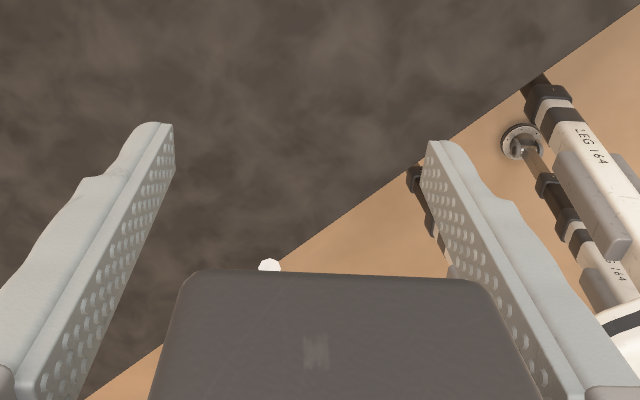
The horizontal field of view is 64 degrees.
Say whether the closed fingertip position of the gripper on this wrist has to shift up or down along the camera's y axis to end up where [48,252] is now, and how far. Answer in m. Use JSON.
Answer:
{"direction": "down", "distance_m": 0.025}

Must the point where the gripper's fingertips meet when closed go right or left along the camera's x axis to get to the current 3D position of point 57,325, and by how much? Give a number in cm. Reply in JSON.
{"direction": "left", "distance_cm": 3.7}

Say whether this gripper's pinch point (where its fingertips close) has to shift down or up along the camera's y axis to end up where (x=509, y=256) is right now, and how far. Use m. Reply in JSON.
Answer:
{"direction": "down", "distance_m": 0.027}

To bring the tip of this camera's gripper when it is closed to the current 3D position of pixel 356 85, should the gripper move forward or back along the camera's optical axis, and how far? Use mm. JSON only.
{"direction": "forward", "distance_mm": 261}

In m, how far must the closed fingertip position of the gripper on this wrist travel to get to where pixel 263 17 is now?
0.266

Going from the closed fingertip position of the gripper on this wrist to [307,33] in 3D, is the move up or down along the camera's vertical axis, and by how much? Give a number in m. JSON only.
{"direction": "up", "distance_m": 0.117}

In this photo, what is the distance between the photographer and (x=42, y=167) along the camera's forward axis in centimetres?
47.1

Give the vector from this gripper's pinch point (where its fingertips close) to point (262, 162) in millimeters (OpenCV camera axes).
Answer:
(-46, -20, 301)

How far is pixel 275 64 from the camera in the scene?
0.419 meters

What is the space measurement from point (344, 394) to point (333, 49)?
0.398 metres

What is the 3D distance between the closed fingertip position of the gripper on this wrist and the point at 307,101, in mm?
278

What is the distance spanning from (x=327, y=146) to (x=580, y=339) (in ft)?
1.241

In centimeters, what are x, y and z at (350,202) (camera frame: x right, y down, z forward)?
(2.9, 0.2, 49.4)

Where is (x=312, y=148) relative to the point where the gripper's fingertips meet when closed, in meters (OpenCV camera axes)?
(-0.001, -0.032, 0.294)

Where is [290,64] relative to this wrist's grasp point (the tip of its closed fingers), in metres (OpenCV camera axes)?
(-0.018, -0.096, 0.251)

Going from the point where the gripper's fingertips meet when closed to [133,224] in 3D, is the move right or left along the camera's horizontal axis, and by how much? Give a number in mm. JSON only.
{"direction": "left", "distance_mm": 37}

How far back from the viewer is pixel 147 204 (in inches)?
5.18

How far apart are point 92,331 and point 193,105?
0.362 m

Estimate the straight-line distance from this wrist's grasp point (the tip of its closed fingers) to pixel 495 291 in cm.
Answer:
8.0

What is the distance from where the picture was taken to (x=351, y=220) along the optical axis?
55.83 inches
